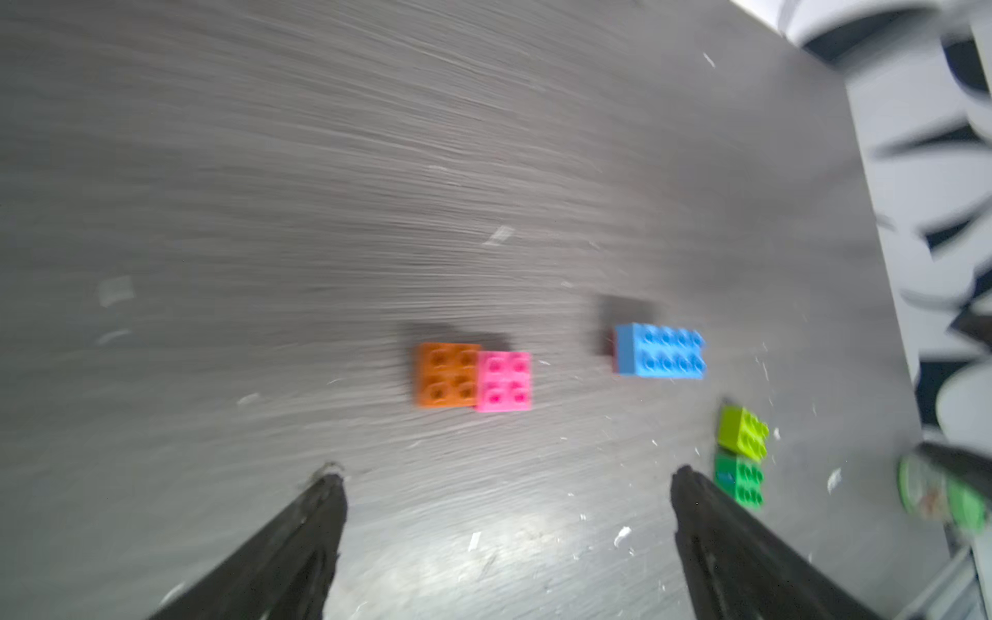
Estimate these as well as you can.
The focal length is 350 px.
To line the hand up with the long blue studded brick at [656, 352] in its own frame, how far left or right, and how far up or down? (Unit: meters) Right 0.100 meters, then down 0.046 meters
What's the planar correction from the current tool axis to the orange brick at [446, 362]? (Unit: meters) Left 0.032 meters, then down 0.025 meters
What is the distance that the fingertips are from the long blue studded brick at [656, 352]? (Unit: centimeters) 17.0 centimeters
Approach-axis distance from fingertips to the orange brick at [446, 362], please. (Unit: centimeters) 9.0 centimeters
